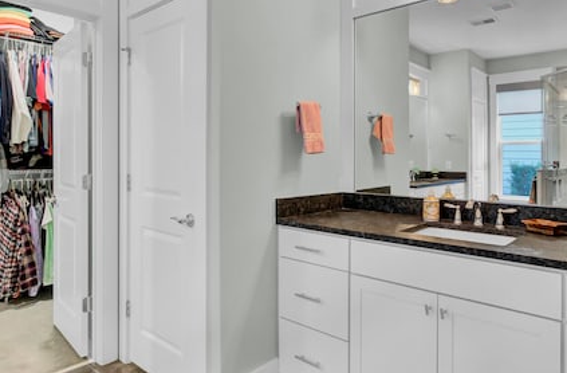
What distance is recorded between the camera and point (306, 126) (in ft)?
7.03

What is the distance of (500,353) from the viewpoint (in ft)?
4.34

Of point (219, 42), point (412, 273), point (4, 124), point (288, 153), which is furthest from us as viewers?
point (4, 124)

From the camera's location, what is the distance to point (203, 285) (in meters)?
1.99

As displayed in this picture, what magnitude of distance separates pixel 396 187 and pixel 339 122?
1.76 feet

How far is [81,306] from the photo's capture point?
268 centimetres

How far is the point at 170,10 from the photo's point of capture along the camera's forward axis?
214 centimetres

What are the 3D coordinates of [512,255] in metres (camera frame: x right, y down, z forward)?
(0.78, 0.24, 1.28)

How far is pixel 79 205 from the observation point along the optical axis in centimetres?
267

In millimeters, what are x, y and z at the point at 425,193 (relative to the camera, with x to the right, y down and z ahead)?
(810, 41, 2188)

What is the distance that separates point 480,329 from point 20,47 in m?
4.11

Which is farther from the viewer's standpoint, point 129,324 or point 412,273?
point 129,324

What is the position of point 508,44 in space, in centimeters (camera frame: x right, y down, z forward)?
(112, -70, 182)

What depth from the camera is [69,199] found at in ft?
9.33

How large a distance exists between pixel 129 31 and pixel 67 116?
2.56ft

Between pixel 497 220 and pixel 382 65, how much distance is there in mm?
1138

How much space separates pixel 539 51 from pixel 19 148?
12.6ft

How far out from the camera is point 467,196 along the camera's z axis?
2.01m

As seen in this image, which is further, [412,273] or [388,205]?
[388,205]

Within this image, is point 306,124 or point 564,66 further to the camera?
point 306,124

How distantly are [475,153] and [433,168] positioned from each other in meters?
0.25

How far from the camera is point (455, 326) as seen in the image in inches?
56.7

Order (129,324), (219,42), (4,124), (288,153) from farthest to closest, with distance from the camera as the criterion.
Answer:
1. (4,124)
2. (129,324)
3. (288,153)
4. (219,42)
